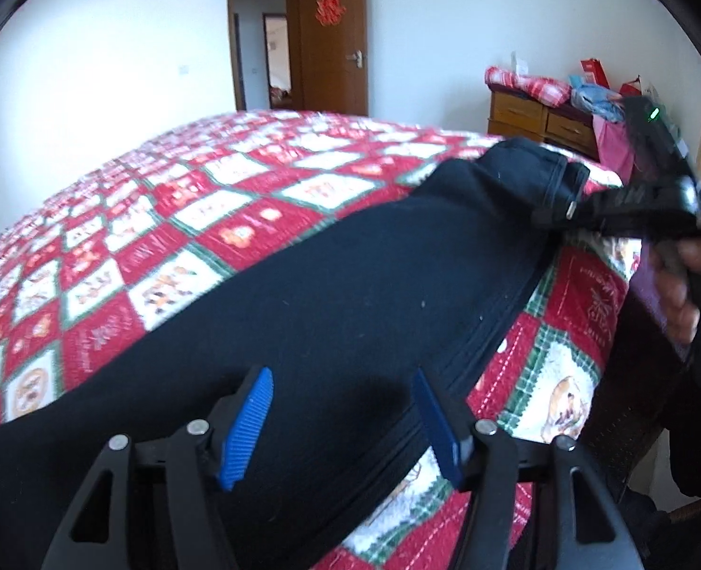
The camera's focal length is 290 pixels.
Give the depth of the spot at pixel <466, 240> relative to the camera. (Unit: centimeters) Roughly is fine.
around 20 centimeters
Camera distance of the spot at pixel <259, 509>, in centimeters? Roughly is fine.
around 9 centimeters
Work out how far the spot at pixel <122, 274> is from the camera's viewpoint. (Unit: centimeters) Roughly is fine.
around 22 centimeters
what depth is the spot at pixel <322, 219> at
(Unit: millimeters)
around 247 millimeters
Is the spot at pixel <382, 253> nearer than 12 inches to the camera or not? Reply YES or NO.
YES
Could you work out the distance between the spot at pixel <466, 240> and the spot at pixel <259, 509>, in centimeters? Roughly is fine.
around 21 centimeters
